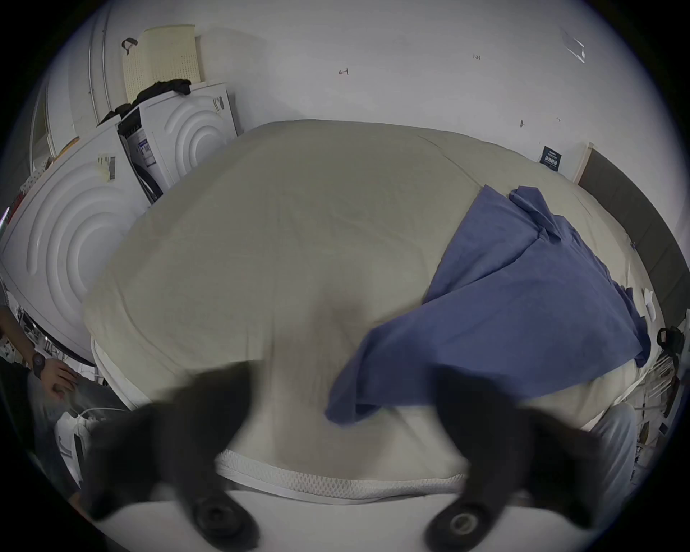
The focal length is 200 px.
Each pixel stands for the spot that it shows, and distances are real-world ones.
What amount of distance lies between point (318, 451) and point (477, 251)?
28.8 centimetres

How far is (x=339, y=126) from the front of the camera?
0.684 m

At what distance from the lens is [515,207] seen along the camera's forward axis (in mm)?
300

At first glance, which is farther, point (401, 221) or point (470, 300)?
point (401, 221)

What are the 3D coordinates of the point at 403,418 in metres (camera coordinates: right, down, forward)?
(0.046, 0.113, 0.133)

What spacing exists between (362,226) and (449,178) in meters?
0.261

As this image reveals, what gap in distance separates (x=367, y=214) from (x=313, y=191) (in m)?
0.112

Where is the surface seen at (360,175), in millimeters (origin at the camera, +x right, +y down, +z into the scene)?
(30, -195, 363)

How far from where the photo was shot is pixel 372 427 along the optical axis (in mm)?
131

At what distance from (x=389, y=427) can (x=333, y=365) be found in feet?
0.233

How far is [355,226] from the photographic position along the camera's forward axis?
0.270 m

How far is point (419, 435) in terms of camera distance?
12.3 centimetres

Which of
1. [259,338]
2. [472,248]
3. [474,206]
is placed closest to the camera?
[259,338]

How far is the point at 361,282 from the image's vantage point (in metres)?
0.215

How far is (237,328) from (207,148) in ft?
3.115

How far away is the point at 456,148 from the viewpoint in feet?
1.741

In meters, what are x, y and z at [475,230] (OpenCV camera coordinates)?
(0.196, -0.070, 0.263)

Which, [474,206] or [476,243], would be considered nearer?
[476,243]

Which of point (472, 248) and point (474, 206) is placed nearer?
point (472, 248)

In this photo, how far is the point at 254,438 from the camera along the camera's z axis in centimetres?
12.3

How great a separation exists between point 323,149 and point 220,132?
711 millimetres

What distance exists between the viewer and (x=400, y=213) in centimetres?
28.5

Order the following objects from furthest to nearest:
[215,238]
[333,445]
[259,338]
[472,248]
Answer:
[215,238]
[472,248]
[259,338]
[333,445]
